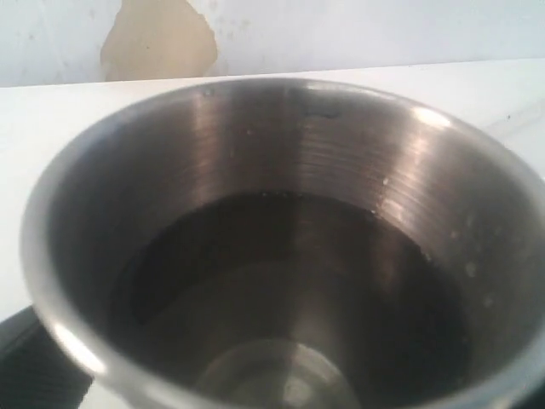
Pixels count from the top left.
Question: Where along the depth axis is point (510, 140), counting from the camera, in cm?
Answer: I'd say 34.5 cm.

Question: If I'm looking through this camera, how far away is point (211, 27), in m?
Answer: Around 0.411 m.

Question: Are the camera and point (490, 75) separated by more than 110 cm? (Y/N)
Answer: N

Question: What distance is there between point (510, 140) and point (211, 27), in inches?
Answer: Straight line: 11.3 in.

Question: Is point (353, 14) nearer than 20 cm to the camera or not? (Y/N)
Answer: N

